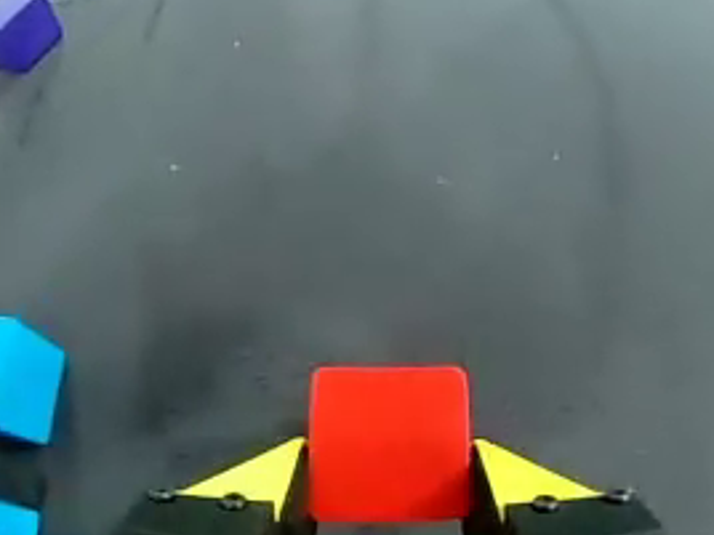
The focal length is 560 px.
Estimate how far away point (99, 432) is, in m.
0.139
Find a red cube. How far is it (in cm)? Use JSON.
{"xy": [390, 424], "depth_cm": 10.5}
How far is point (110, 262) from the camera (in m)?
0.169
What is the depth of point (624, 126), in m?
0.197
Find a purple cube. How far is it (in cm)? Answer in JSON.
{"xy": [17, 25], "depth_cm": 20.5}
